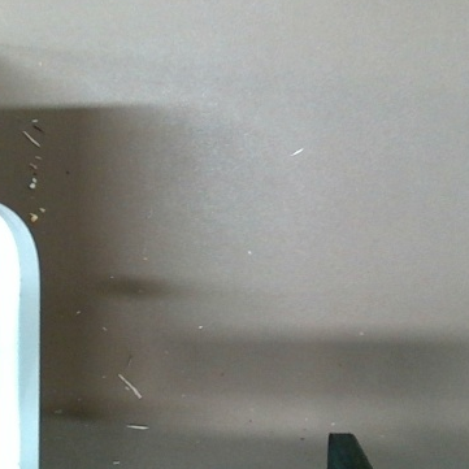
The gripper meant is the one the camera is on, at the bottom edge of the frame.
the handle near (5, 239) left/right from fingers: left by 3.7 centimeters
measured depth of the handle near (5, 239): 11.3 centimeters
